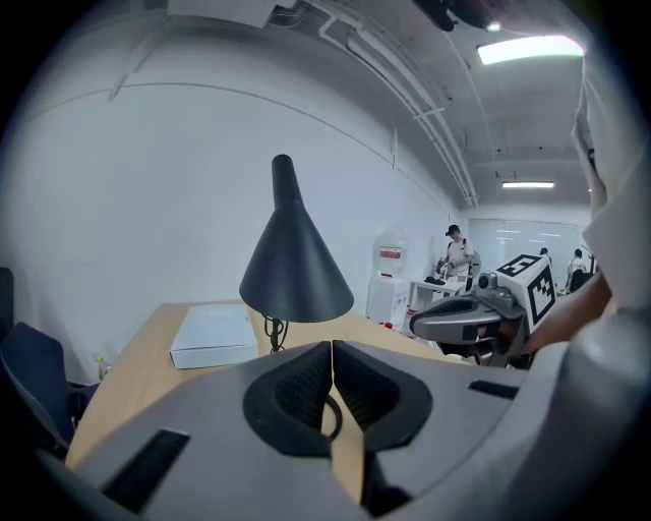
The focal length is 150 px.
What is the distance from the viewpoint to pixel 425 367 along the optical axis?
6.4 centimetres

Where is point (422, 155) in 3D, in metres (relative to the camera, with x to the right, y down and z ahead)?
(1.583, -1.820, 2.016)

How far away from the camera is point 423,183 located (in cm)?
205.0

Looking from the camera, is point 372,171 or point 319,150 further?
point 372,171

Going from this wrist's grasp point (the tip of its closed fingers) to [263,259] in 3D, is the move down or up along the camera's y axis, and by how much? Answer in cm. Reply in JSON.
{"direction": "up", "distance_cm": 5.7}

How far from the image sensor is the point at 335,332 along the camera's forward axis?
1.972ft

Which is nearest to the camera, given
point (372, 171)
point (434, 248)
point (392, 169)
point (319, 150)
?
point (319, 150)

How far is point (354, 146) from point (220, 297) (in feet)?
5.295

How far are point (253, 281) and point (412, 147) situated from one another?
2781 millimetres

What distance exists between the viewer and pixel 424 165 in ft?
6.794

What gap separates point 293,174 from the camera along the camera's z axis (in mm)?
238

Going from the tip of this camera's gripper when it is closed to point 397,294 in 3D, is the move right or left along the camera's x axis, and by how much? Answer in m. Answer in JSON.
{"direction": "right", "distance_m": 0.620}

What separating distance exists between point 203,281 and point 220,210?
1.354 ft

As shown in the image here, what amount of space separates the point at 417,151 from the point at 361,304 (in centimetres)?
249.0

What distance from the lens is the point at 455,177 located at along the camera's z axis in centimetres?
223.5

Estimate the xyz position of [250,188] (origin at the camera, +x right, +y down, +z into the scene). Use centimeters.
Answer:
(-46.4, -44.9, 81.1)

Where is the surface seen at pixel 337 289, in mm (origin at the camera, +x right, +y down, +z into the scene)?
(9, 27, 157)

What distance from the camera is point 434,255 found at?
253.6cm

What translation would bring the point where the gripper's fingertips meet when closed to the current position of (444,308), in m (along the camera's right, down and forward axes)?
(0.142, 0.006, 0.058)

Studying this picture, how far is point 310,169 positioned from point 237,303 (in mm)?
1017

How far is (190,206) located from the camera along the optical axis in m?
0.637

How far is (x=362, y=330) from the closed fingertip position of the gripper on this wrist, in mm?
595

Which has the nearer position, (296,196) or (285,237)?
(285,237)

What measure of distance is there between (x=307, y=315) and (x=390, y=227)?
147.2 centimetres

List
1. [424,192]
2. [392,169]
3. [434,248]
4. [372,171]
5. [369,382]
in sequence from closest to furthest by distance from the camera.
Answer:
[369,382] < [372,171] < [392,169] < [424,192] < [434,248]

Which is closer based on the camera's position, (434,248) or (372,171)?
(372,171)

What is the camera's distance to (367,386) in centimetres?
6.7
